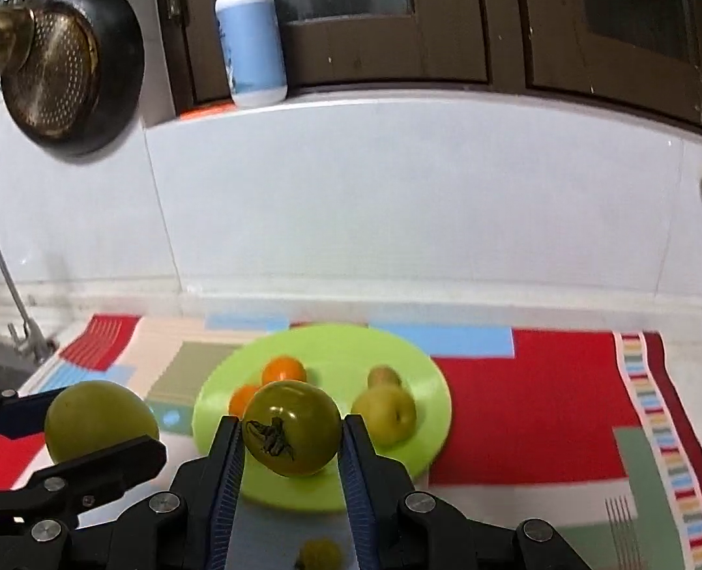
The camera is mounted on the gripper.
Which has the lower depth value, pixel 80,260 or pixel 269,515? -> Pixel 269,515
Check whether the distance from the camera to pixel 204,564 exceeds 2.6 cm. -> Yes
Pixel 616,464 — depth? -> Around 25.9 cm
